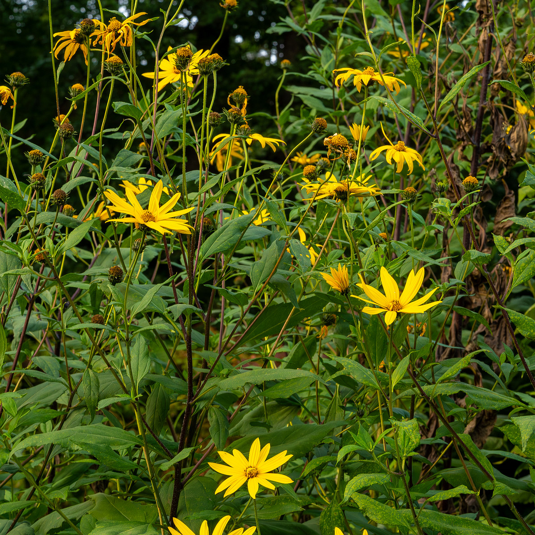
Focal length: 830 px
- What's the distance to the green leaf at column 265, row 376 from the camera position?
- Looks like 73 cm.
